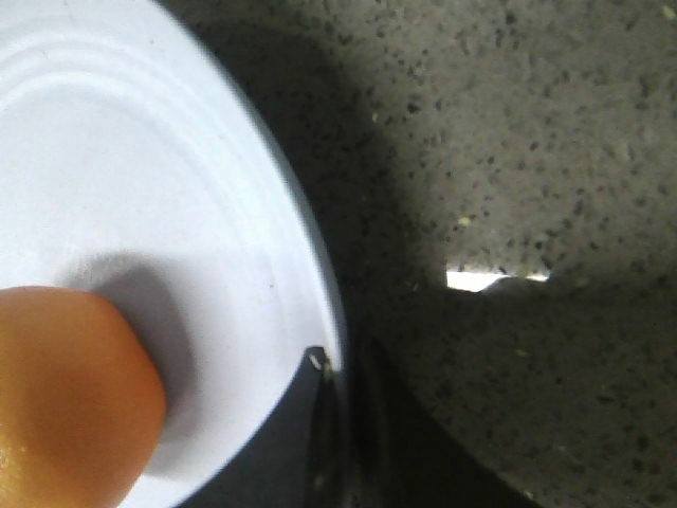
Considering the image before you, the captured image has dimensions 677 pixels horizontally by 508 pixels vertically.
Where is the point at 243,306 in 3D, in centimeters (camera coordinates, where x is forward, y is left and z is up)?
(13.7, 2.4, -1.7)

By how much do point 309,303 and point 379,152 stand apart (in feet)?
0.138

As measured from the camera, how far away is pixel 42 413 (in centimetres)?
12.0

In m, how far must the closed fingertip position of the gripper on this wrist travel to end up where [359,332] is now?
0.026

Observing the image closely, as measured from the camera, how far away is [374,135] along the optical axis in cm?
13.3

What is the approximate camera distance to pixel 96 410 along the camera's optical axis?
12.9 cm

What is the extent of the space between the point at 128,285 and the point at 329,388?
0.090m

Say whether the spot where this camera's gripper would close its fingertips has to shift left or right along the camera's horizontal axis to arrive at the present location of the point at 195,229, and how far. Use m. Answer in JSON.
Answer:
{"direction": "left", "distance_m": 0.041}

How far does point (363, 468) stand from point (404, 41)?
9.7 cm

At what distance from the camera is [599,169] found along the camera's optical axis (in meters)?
0.109

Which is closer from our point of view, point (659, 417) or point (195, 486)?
point (659, 417)

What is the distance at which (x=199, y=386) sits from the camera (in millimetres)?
149

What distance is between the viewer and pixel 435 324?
13.0 centimetres

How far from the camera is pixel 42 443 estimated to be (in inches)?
4.63

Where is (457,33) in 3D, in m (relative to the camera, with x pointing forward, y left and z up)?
(0.121, -0.028, 0.048)

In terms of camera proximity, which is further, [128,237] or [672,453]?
[128,237]

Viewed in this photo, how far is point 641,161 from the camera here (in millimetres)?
105

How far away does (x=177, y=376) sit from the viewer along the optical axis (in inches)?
6.03

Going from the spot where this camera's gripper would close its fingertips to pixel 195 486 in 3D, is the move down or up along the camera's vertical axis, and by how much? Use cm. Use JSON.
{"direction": "down", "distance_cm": 3.8}

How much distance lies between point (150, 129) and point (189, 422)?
8.4 centimetres

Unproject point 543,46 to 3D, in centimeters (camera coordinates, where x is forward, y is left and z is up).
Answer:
(11.2, -4.4, 4.2)

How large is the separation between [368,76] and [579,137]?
52mm

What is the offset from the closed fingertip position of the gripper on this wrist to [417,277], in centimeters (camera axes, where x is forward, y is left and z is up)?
(1.4, -1.8, 2.3)

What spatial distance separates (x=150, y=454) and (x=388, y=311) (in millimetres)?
77

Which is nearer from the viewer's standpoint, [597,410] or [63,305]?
[597,410]
